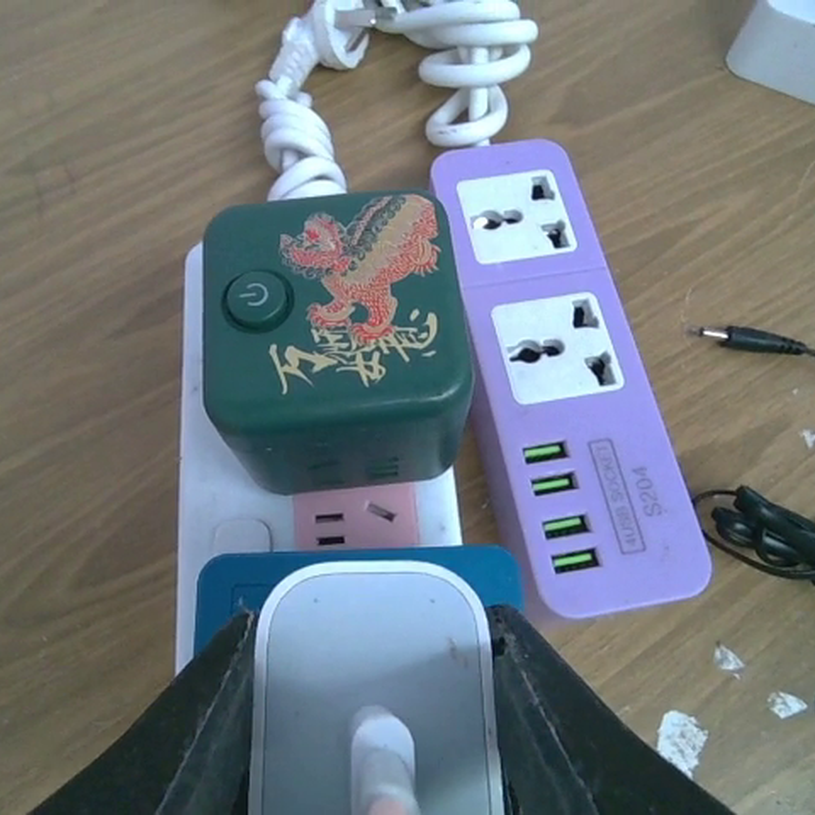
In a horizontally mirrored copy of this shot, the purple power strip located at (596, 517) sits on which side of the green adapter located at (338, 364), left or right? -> left
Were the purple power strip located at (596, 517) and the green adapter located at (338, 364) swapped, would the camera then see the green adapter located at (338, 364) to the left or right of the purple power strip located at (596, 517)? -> right
